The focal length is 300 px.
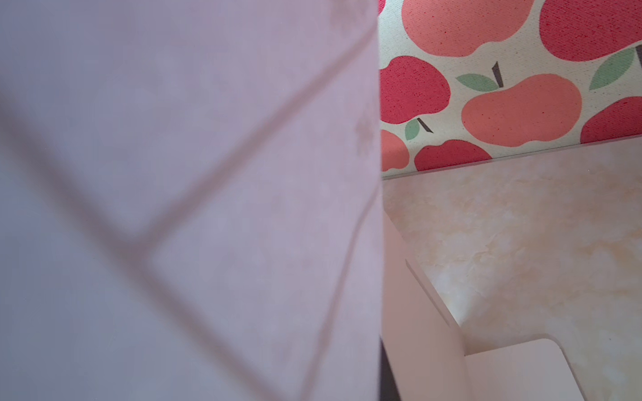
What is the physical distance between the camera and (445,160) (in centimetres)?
65.0

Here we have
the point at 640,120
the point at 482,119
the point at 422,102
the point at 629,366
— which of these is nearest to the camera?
the point at 629,366

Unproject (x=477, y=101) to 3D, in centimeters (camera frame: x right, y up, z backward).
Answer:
(28.0, 16.5, -49.2)

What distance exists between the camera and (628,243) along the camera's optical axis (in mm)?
329

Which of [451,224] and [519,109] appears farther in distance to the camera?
[451,224]

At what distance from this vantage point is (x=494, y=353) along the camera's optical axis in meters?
0.384

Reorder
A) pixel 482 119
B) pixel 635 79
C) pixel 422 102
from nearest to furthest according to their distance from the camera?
pixel 635 79 < pixel 482 119 < pixel 422 102

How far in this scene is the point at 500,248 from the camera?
45.1 centimetres

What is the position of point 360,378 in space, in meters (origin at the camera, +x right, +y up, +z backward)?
(0.009, -0.037, -0.069)

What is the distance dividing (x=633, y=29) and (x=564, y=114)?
0.139 meters

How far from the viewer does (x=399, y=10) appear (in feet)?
1.442

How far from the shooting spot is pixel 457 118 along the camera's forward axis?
1.781 ft

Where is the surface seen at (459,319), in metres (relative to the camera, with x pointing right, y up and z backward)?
(0.213, -0.168, -0.449)

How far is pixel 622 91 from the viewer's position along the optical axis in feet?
1.186

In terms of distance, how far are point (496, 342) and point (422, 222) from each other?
25.2cm

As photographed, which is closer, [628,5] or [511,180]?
[628,5]

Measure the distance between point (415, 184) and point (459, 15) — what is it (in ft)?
1.156

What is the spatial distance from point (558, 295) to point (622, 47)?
30.8 cm

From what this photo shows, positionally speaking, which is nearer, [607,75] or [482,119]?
[607,75]

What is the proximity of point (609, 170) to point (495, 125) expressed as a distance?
184mm

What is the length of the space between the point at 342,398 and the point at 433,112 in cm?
57.4

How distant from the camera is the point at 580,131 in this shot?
17.18 inches

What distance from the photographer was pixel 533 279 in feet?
1.290
